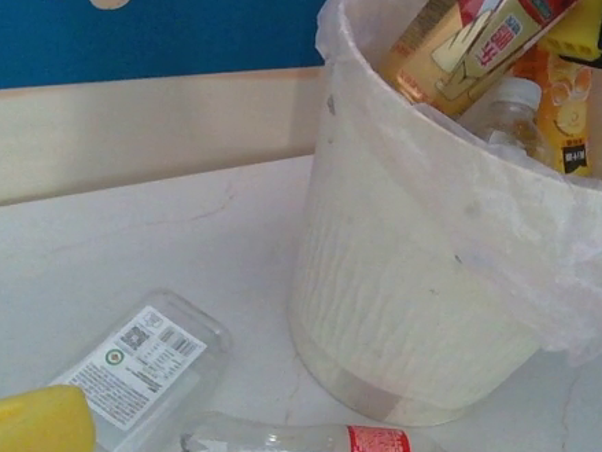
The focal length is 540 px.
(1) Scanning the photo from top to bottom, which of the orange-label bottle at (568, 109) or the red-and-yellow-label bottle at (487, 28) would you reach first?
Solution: the red-and-yellow-label bottle
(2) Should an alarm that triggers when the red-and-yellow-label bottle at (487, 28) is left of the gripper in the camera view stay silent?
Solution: yes
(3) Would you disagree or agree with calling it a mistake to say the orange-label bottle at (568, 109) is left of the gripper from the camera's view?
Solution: agree
